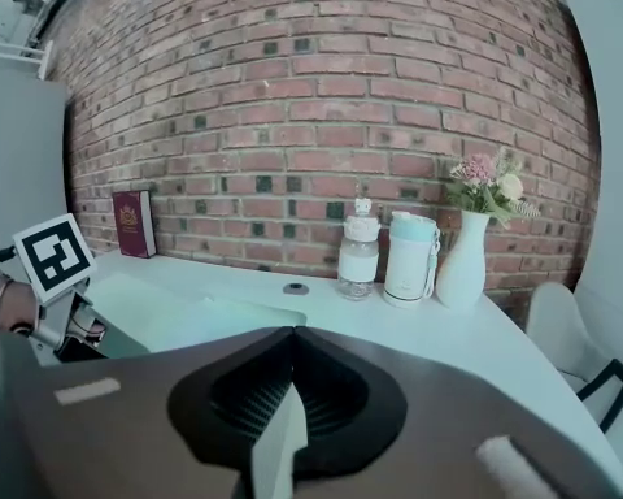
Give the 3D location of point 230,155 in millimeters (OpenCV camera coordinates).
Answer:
(-202, -235, 432)

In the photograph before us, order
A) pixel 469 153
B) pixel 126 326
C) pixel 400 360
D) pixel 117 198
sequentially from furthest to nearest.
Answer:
pixel 117 198 → pixel 469 153 → pixel 126 326 → pixel 400 360

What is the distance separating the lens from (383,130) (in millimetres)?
383

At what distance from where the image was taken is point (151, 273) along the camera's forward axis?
450 mm

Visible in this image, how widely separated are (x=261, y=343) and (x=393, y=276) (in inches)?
13.30

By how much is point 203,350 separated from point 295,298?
34.4cm

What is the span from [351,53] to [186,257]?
72.2cm

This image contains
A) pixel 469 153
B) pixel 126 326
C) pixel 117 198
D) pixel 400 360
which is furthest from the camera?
pixel 117 198

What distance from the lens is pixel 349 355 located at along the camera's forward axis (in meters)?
0.079

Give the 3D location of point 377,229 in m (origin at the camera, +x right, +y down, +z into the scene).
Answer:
(0.122, -0.036, 0.356)

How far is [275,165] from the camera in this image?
43.4 centimetres

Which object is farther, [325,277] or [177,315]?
[325,277]

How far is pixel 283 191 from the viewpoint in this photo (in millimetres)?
454

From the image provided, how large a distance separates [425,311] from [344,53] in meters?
0.590

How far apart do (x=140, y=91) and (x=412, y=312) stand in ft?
3.169

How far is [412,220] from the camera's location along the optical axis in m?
0.334

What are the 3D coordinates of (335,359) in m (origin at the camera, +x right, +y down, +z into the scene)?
(0.010, 0.045, 0.076)

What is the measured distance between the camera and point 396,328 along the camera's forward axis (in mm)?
332

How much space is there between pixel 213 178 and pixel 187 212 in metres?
0.136

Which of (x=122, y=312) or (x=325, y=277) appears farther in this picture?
(x=325, y=277)

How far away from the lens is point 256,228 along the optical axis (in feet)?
1.611

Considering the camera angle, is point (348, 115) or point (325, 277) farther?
point (325, 277)

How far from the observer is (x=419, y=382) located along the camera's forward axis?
0.188 ft
